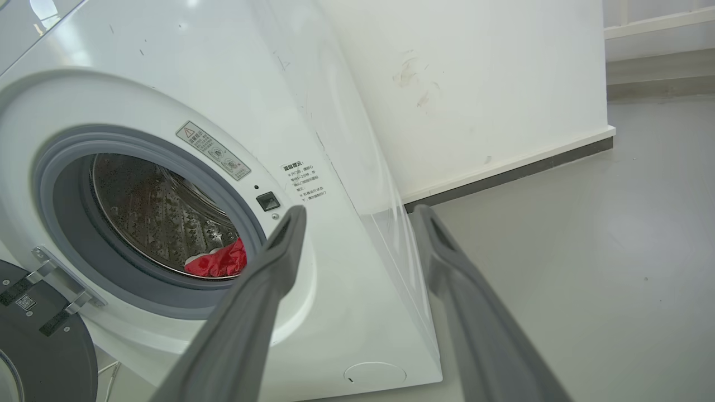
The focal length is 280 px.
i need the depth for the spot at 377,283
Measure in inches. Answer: About 14.7in.
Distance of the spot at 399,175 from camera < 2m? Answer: Yes.
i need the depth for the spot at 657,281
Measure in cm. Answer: About 50.2cm.
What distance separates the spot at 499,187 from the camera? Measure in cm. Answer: About 92.6cm.
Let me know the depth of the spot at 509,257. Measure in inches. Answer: About 27.3in.
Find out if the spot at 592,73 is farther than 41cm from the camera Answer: Yes.
